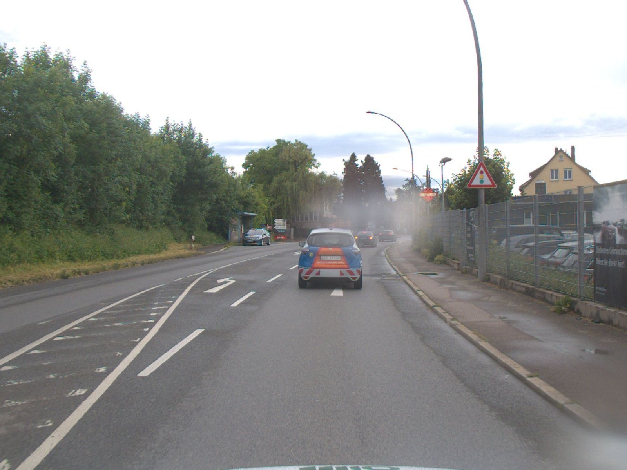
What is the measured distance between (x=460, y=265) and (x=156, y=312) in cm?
1469

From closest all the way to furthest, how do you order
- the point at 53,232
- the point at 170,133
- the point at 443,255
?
the point at 53,232
the point at 443,255
the point at 170,133

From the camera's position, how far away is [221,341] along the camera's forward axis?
869 cm

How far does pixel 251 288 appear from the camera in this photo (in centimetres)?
1637

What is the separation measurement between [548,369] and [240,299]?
26.9 ft

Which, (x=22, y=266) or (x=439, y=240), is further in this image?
(x=439, y=240)

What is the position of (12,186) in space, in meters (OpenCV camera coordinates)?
(-10.61, -1.64, 22.34)

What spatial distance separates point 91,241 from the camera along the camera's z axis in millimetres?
26307

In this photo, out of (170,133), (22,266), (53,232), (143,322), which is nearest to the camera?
(143,322)

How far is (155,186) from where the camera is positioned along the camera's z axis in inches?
1588

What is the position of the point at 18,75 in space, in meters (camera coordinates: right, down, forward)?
(-10.16, -5.25, 21.79)

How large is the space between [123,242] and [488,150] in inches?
718

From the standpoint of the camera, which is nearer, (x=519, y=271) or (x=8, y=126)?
(x=519, y=271)

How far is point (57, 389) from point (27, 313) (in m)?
6.26

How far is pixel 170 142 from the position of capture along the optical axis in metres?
47.5

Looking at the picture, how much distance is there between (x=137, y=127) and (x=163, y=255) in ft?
26.8

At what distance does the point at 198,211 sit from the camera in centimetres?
4684

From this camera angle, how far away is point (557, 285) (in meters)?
12.5

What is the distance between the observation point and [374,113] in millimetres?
49106

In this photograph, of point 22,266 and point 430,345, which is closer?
point 430,345

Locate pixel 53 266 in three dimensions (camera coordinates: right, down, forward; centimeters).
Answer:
(-886, 104, 2161)

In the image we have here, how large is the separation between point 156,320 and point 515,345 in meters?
5.78

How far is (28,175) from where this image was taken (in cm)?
2310
